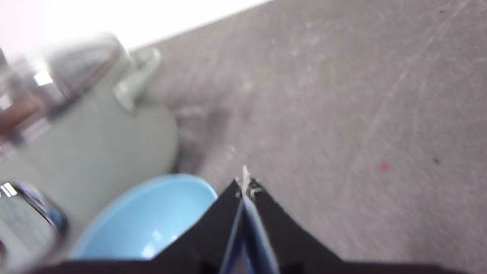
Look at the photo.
quick one: wrist camera frame, up or down for the fingers to point at the blue plate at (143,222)
Down
how far forward along the approach axis is the blue plate relative to the finger tips
In cm, please. No need to be exact. Say it as you would aloud.
Fourteen centimetres
sideways move needed to align with the blue plate (cm)? No need to be exact. Say it as you would aloud.
Left: eight centimetres
